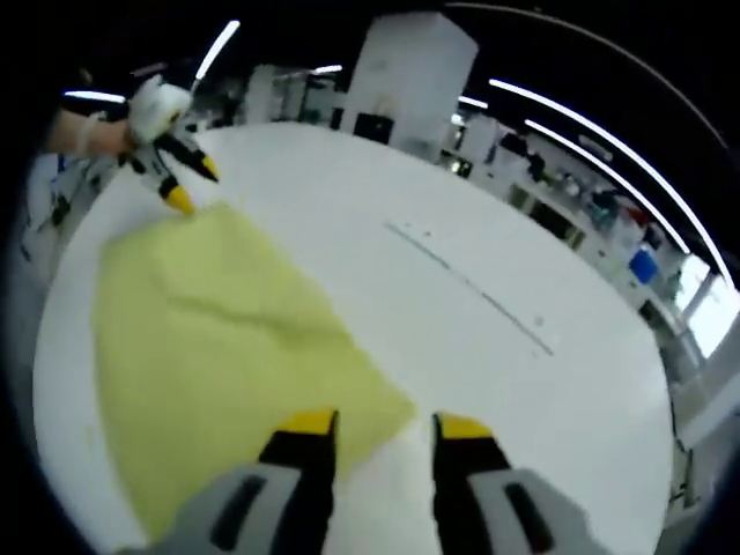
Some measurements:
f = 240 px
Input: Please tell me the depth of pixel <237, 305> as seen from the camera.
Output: about 17.6 centimetres
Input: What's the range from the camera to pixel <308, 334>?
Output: about 17.5 centimetres
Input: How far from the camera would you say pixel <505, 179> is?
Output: about 173.1 centimetres
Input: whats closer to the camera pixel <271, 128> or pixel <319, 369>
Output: pixel <319, 369>
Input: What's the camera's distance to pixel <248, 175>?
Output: about 40.3 centimetres
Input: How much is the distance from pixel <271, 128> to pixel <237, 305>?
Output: about 134.7 centimetres
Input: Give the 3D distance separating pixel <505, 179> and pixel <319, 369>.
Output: about 222.5 centimetres
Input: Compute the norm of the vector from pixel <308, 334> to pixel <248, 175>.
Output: about 42.7 centimetres
